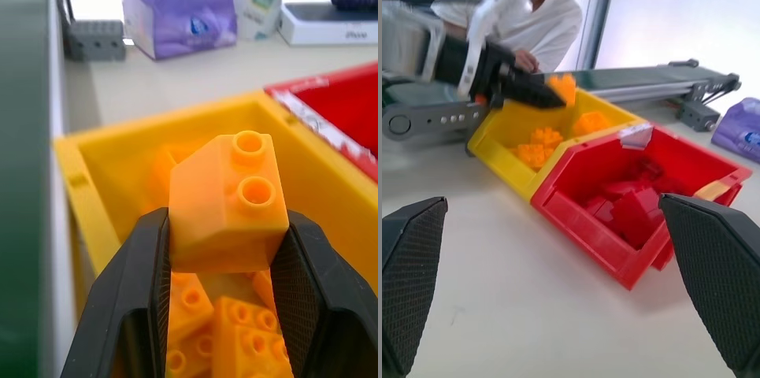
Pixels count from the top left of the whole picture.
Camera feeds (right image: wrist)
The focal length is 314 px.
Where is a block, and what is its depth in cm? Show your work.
Location: (561, 86)
Endpoints: (557, 75), (575, 99)
Apparent span = √((575 - 557)² + (99 - 75)²) = 30 px
Physical span ≈ 3.8 cm
Depth = focal length · physical span / apparent span = 314 · 3.8 / 30 = 39.8 cm
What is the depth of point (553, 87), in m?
0.377
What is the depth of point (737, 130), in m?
0.485
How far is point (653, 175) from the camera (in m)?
0.340
